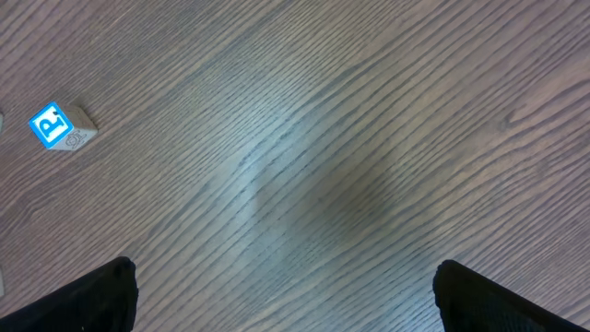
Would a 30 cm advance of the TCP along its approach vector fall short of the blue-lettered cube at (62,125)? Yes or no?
no

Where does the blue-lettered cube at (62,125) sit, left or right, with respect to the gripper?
Left, no doubt.

